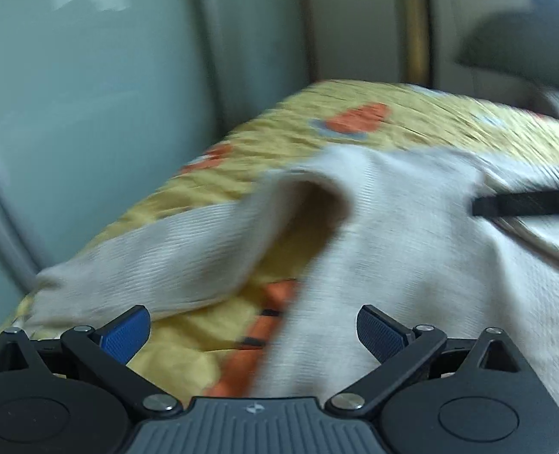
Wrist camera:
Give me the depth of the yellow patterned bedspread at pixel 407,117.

52.9 centimeters.

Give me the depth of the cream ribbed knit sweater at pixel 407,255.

24.4 centimeters.

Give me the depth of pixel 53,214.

55.7 centimeters.

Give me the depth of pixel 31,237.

51.1 centimeters.

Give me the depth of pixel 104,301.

23.1 centimeters.

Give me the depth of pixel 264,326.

20.8 centimeters.

